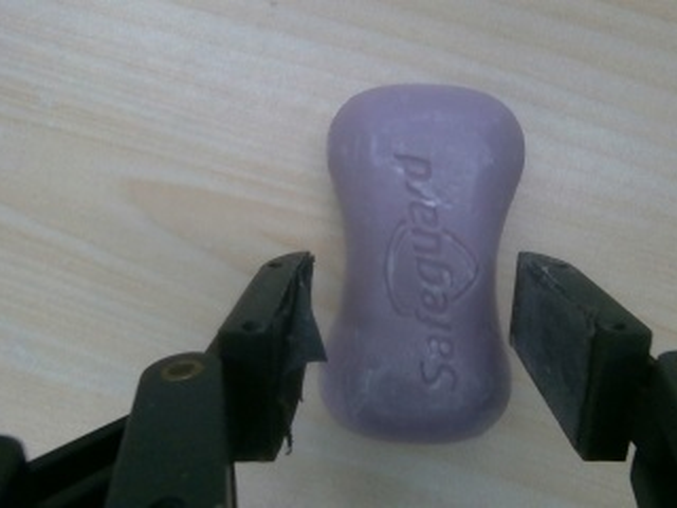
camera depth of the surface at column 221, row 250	15.0 centimeters.
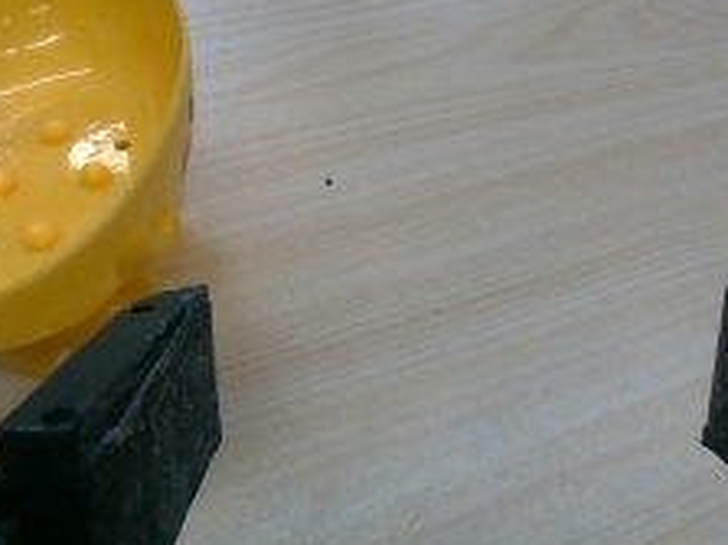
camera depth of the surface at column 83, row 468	6.6 centimeters.
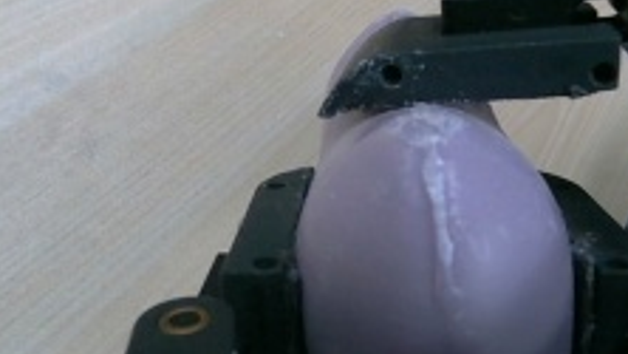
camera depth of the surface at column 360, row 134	7.8 centimeters.
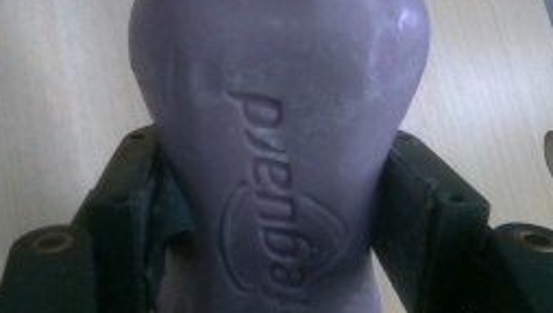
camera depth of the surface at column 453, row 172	8.2 centimeters.
